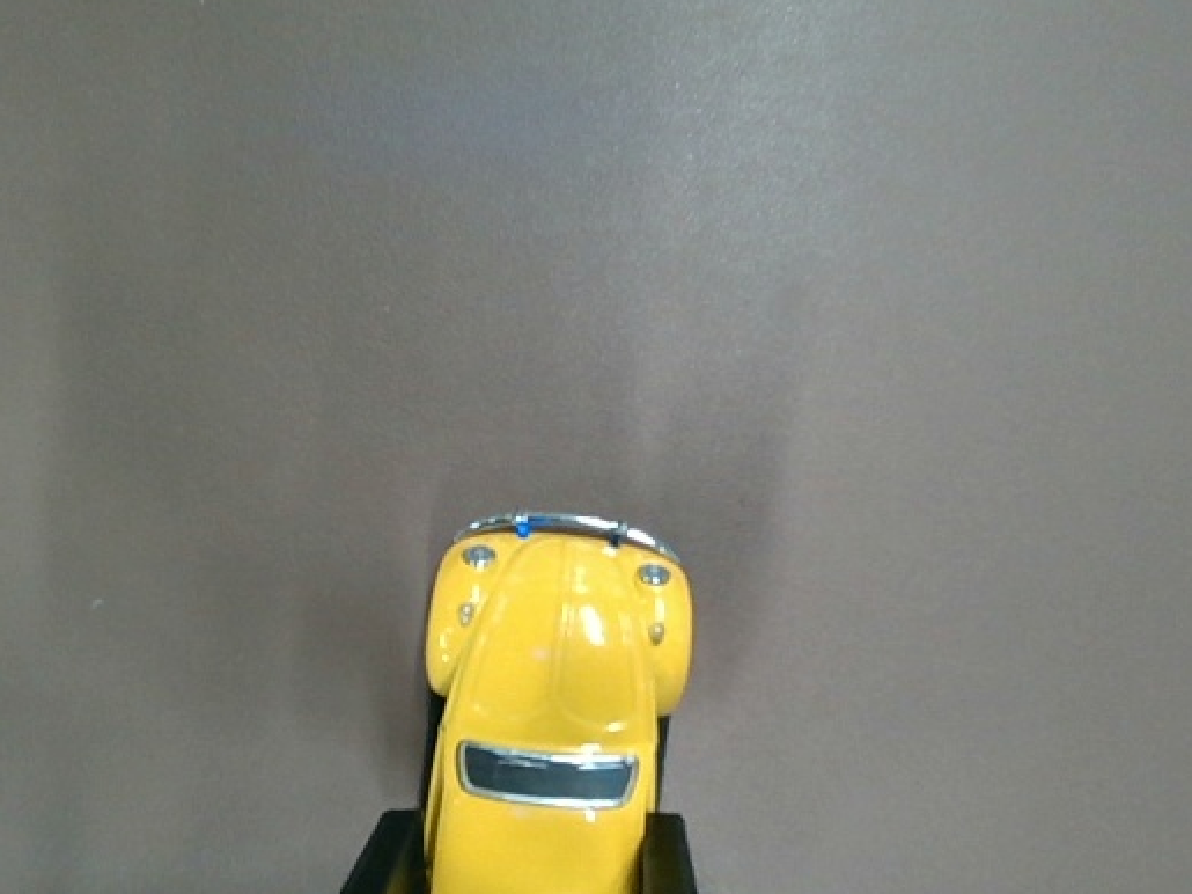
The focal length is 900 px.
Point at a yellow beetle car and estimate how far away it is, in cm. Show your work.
Location: (561, 614)
Endpoints: (426, 795), (654, 810)
Apparent size = √((654 − 426)² + (810 − 795)²) = 228 px
Physical size ≈ 3.6 cm
Depth = focal length × physical size / apparent size = 900 × 3.6 / 228 = 14.2 cm
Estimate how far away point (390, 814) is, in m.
0.16
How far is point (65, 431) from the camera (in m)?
0.16
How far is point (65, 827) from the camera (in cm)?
16.8
